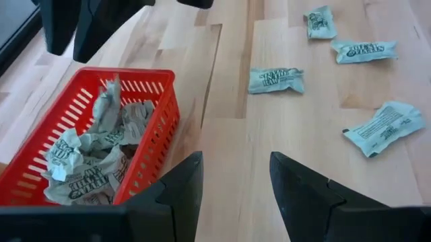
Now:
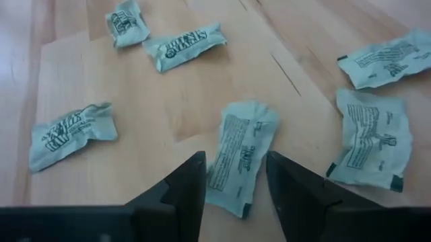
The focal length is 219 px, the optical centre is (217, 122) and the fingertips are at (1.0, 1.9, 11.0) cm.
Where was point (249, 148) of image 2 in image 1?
[393, 128]
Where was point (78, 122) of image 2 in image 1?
[287, 75]
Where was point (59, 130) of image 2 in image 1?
[272, 76]
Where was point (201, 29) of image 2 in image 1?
[379, 43]
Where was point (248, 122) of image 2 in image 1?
[401, 115]
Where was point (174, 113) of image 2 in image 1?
[342, 91]
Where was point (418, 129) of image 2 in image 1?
out of view
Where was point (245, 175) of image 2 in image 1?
[382, 140]
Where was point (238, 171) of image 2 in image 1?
[380, 136]
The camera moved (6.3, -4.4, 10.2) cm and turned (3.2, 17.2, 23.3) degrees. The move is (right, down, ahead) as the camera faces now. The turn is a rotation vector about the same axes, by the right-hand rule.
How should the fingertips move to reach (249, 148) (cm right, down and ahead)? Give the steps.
Same point in image 1: (393, 128)
Lens distortion: small
Without the rotation = (393, 128) rotated by (-3.2, -17.2, -23.3) degrees = (297, 91)
Shift in y = 91 − 148 = -57 px
Pixels from centre = 91 − 122 = -31 px
Depth = (focal length × move down − pixels from centre × move ahead) ÷ shift = (219 × (-4.4) − (-31) × 10.2) ÷ (-57) = (-963.6 − (-316.2)) ÷ (-57) = -647.4 ÷ (-57) = 11.4 cm
Right of the camera = (x − centre x) × depth ÷ focal length = (249 − 217) × 11.4 ÷ 219 = 1.7 cm
Down from the camera = (y − centre y) × depth ÷ focal length = (148 − 122) × 11.4 ÷ 219 = 1.4 cm
Offset = (right, down, depth) − fingertips = (1.7, 1.4, 11.4) − (1.0, 1.9, 11.0) = (0.7, -0.5, 0.4) cm
Is that point where the fingertips would close? maybe
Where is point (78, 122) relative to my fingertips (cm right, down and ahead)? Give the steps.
Same point in image 1: (287, 75)
Lens distortion: small
Without the rotation = (287, 75) rotated by (-3.2, -17.2, -23.3) degrees = (200, 79)
Shift in x = 200 − 78 = 122 px
Pixels from centre = 200 − 217 = -17 px
Depth = (focal length × move right − pixels from centre × move ahead) ÷ shift = (219 × 6.3 − (-17) × 10.2) ÷ 122 = (1379.7 − (-173.4)) ÷ 122 = 1553.1 ÷ 122 = 12.7 cm
Right of the camera = (x − centre x) × depth ÷ focal length = (78 − 217) × 12.7 ÷ 219 = -8.1 cm
Down from the camera = (y − centre y) × depth ÷ focal length = (122 − 122) × 12.7 ÷ 219 = 0.0 cm
Offset = (right, down, depth) − fingertips = (-8.1, 0.0, 12.7) − (1.0, 1.9, 11.0) = (-9.1, -1.9, 1.7) cm
Is that point where the fingertips would close? no
